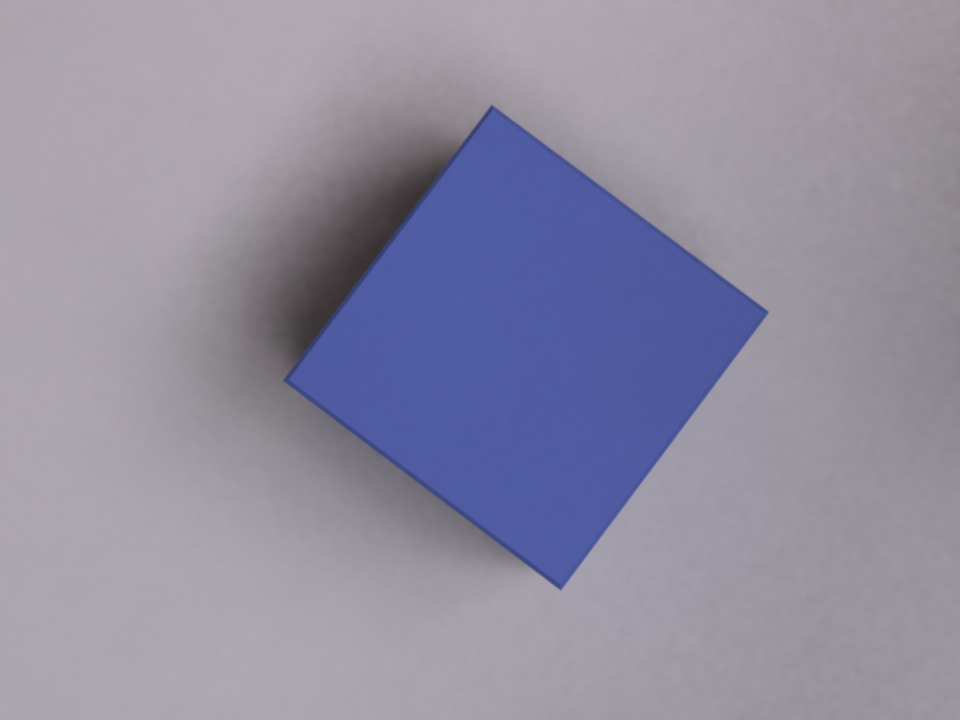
I'm about to grab the cube. How wide is it in inches? Digits only.
2.2
